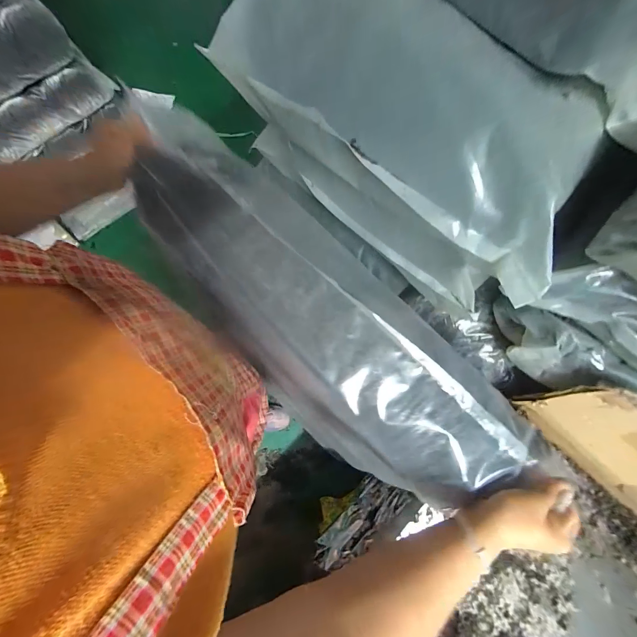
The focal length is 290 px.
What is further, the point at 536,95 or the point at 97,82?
the point at 97,82

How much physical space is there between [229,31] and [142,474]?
626 mm

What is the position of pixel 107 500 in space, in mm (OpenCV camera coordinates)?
(-112, 97, 152)

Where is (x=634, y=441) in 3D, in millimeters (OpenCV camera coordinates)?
(531, 207, 481)

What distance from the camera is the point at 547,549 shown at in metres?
0.307

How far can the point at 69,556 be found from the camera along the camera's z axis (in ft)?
0.423

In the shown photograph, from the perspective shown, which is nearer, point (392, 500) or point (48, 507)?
point (48, 507)

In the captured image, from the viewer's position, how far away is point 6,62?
957 millimetres

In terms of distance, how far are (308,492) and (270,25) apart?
4.354ft

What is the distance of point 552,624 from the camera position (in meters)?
0.539

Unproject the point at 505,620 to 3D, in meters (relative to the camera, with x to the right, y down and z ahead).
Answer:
(0.354, 0.573, 0.543)

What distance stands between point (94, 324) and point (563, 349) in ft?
2.334

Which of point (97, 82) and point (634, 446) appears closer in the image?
point (634, 446)

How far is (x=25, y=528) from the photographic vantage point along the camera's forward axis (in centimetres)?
12.5

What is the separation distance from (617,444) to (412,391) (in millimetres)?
443

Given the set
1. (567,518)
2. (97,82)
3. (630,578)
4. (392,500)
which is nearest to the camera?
(567,518)

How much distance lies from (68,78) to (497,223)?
1.631 metres

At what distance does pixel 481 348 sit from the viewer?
0.647 m

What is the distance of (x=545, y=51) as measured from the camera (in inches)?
12.14

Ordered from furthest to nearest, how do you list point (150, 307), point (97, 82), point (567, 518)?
point (97, 82), point (567, 518), point (150, 307)

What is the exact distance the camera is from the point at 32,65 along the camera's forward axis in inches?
39.86

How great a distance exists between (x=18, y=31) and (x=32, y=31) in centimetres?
4.3

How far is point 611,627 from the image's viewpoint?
558mm
